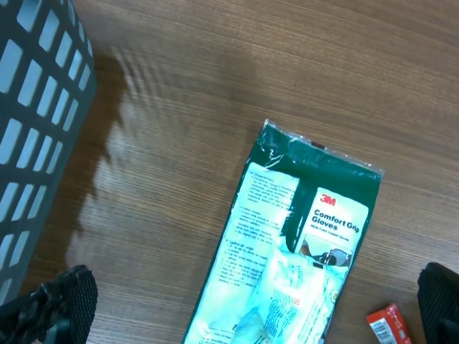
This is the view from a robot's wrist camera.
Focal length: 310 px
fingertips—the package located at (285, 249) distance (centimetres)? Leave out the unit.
18.3
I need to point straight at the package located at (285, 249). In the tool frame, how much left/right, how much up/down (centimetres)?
2.4 right / 10.9 down
